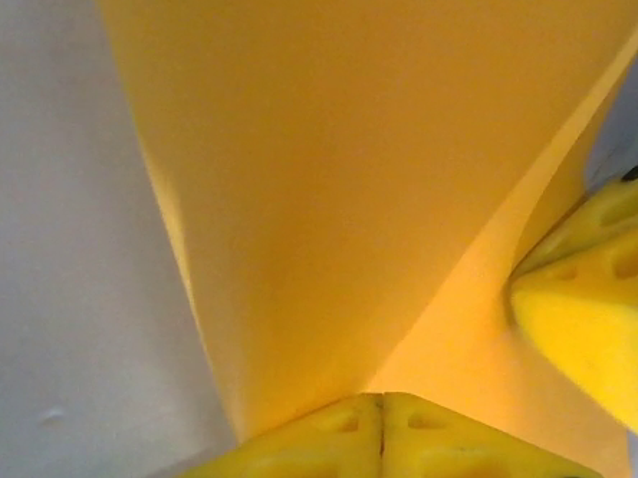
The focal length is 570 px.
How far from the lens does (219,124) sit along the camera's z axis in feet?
0.253

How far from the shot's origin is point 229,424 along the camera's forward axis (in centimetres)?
9.0

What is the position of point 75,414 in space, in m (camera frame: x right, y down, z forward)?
(-0.031, 0.022, 0.077)

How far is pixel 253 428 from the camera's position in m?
0.092

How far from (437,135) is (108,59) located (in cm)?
5.6

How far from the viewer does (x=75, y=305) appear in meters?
0.074

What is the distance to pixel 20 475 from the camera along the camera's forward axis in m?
0.075

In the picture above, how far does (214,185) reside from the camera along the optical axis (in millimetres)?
79

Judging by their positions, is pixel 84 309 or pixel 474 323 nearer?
pixel 84 309

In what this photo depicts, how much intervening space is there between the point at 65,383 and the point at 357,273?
4.5 cm

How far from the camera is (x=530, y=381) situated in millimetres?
134

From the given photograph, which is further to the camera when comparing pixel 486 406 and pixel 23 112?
pixel 486 406

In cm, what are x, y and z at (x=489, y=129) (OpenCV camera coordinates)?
(3.3, -2.1, 10.7)

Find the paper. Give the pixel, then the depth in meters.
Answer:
[375,85], 0.090 meters

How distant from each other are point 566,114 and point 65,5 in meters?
0.101

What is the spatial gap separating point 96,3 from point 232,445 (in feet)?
0.214

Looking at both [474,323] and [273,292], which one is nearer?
[273,292]

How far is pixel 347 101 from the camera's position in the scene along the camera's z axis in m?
0.087
